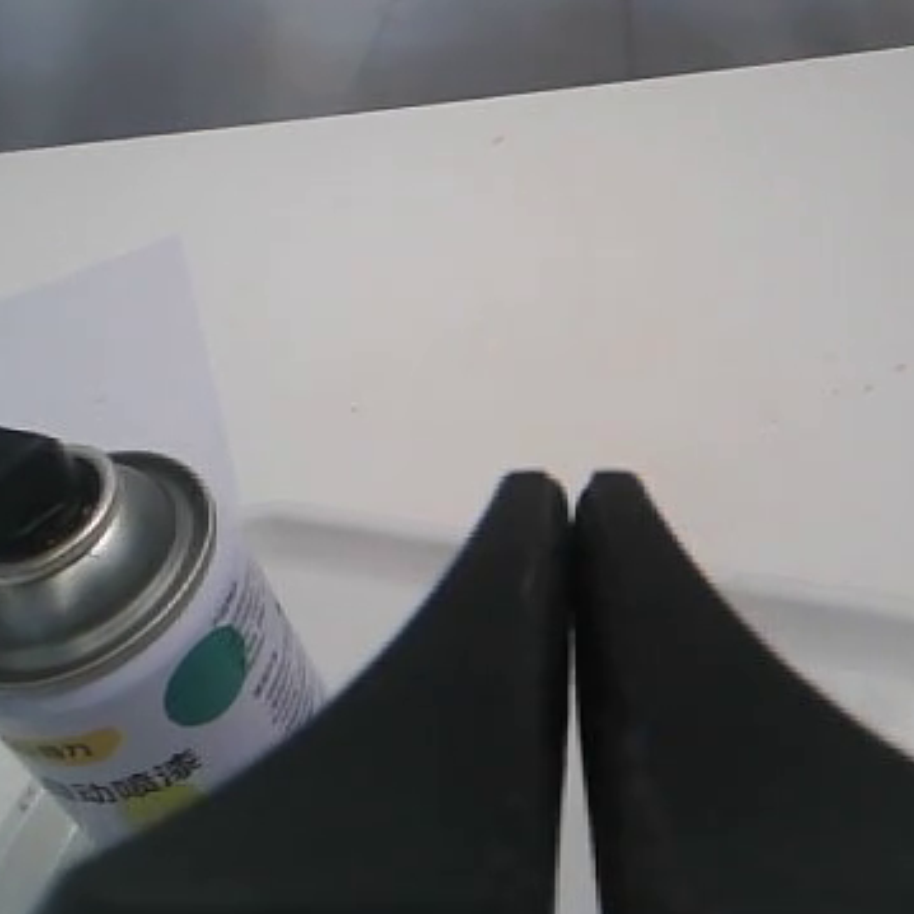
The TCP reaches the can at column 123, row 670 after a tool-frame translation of 3.2 in to the left, 3.0 in down and 3.8 in forward.
